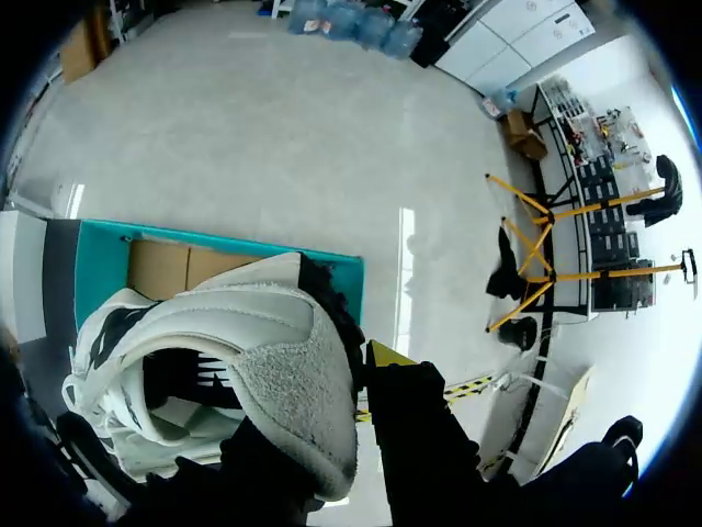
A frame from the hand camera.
Need depth of the point at (473, 197) from the camera. (Unit: m)
=> Approx. 1.59 metres.
camera to the point at (296, 145) distance pls
(Unit: m)
=> Approx. 1.20 metres.
how much farther is the point at (513, 379) compared to the point at (185, 268)
(Unit: m)
=> Approx. 1.33 metres.
Give me the range from the camera to the point at (520, 131). (Unit: m)
=> Approx. 1.69 metres.
Is distance camera to the point at (366, 79) smaller than 0.7 metres? Reply YES or NO.
=> NO.
How far are the point at (185, 268) and the point at (473, 197) from each other (m)?
=> Approx. 1.82 metres.
Please report the distance between the lens and the point at (428, 192). (Unit: m)
=> Approx. 1.44 metres.
Distance from the point at (428, 192) to the point at (296, 145) (m)?
=> Approx. 0.88 metres.
